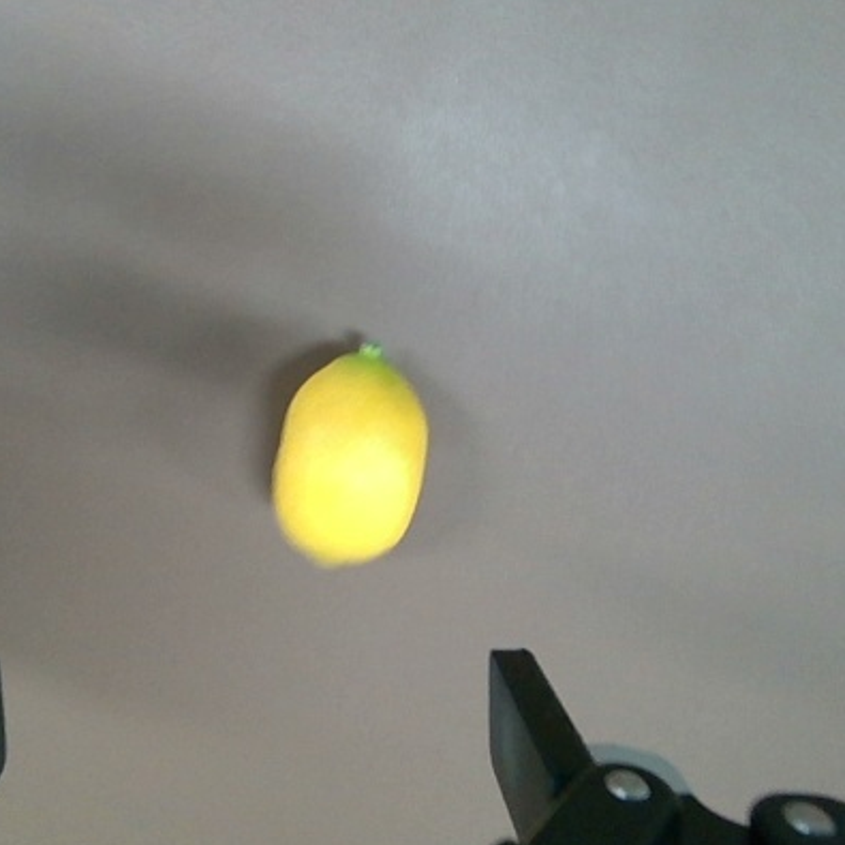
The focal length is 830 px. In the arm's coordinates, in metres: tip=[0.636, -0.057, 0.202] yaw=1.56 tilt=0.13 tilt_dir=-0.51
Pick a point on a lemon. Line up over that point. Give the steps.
Lemon: pixel (351, 443)
Going straight down, the gripper lands at: (296, 416)
Error right in the picture: about 0.022 m
Error up in the picture: about -0.007 m
Picture right, in the arm's axes = (cos(yaw), sin(yaw)) = (cos(1.56), sin(1.56)) = (0.011, 1.000)
Picture up, in the arm's axes = (-sin(yaw), cos(yaw)) = (-1.000, 0.011)
Move = error right * picture right + error up * picture up = 0.022 * (0.011, 1.000) + (-0.007) * (-1.000, 0.011) = (0.007, 0.022) m
New position = tip + move = (0.636, -0.057) + (0.007, 0.022) = (0.643, -0.035) m
Distance to move = sqrt(0.007^2 + 0.022^2) = 0.023 m
Lined up before the move (within 0.02 m)? 0.023 >= 0.02, so no
